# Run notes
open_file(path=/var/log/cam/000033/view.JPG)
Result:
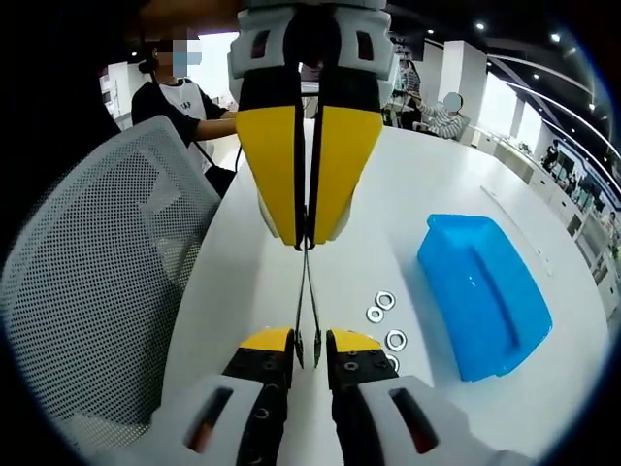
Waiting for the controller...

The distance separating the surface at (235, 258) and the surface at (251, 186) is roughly 145 millimetres.
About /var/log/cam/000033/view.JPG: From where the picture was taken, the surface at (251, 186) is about 304 millimetres away.
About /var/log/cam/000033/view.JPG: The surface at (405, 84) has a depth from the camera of 1478 millimetres.
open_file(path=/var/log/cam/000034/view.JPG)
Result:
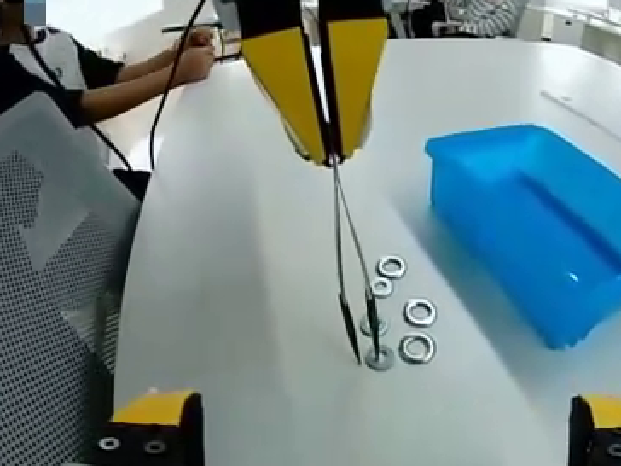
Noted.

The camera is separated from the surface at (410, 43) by 752 millimetres.
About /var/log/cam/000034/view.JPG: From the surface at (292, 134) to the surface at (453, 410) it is 141 millimetres.
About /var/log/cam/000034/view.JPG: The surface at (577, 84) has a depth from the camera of 505 millimetres.
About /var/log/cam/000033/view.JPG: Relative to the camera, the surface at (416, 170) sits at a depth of 389 millimetres.
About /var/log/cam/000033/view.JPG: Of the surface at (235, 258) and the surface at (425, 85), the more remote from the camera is the surface at (425, 85).
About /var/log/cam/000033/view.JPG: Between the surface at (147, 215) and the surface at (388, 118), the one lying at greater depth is the surface at (388, 118).
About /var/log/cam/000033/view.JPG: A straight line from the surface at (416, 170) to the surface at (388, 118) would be 2105 millimetres long.
